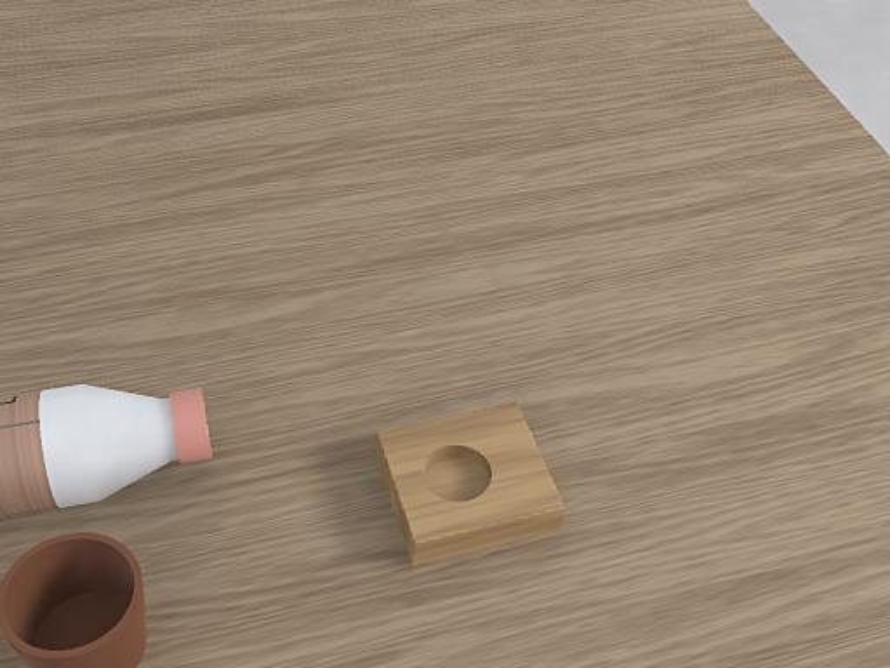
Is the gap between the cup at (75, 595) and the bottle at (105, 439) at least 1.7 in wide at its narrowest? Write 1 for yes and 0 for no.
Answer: 0
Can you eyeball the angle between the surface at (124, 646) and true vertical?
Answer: 6°
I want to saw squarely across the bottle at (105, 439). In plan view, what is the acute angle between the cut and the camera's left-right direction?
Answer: 72°
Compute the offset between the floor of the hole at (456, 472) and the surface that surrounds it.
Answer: 0.3 in
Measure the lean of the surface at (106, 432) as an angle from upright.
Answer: 53°
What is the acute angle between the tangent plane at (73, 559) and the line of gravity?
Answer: 6°
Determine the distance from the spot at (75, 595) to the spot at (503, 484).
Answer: 6.9 in
